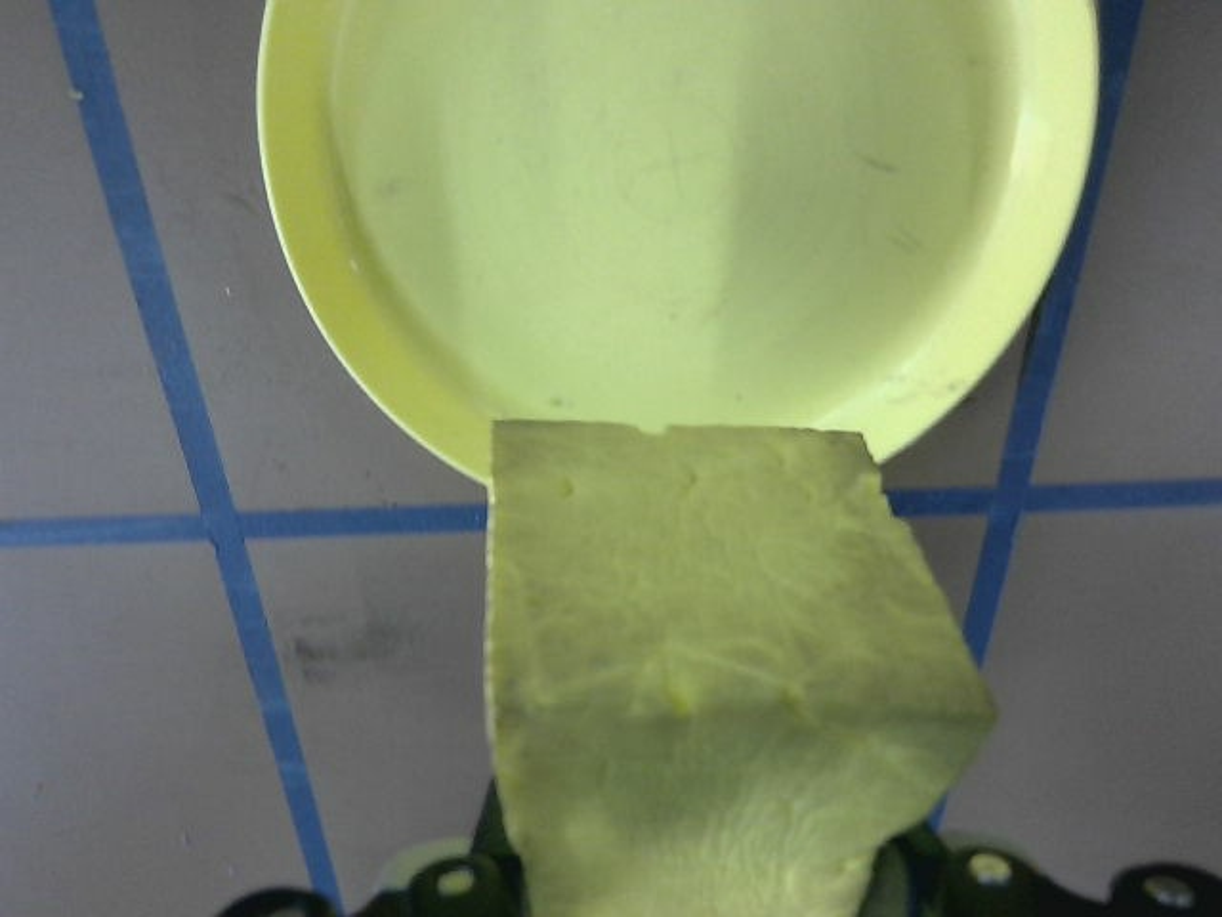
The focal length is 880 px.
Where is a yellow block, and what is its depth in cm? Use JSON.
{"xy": [707, 650], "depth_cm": 11.0}
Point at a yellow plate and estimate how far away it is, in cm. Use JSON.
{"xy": [669, 191], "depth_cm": 21.0}
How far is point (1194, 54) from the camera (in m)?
0.200
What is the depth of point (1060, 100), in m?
0.194
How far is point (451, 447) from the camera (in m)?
0.234
